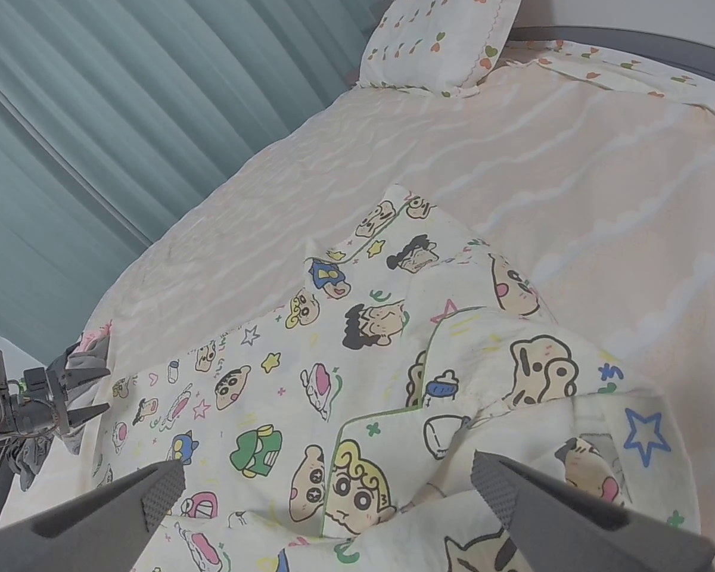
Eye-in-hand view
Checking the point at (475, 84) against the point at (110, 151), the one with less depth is the point at (475, 84).
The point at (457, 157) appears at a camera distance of 0.355 meters.
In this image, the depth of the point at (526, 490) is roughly 0.064 meters.
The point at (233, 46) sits 1.094 meters from the camera.
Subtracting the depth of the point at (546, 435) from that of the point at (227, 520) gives 0.042 meters.
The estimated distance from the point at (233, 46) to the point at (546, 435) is 1.609 meters.
